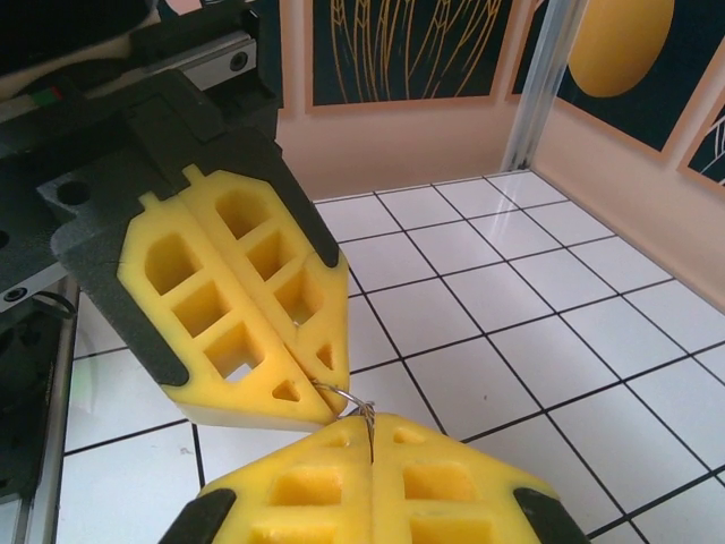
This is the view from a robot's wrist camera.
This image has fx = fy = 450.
(1) What's the range from the camera to the surface at [110, 309]?
Solution: 87 mm
(2) depth from camera for the surface at [403, 291]
Solution: 525 mm
(3) From where the camera sits, does the surface at [698, 311] lie nearer than the surface at [102, 84]?
Solution: no
(4) Along the optical axis, what's the offset from the surface at [136, 183] to the surface at [539, 472]?
Solution: 273 mm
(5) I want to know how far the surface at [539, 472] is from the surface at [403, 291].
Solution: 234 mm
(6) Find the depth of the surface at [505, 474].
Solution: 67 mm
(7) What's the as-the-crow-flies distance from the surface at [110, 309] to the surface at [505, 474]?
Solution: 78 mm
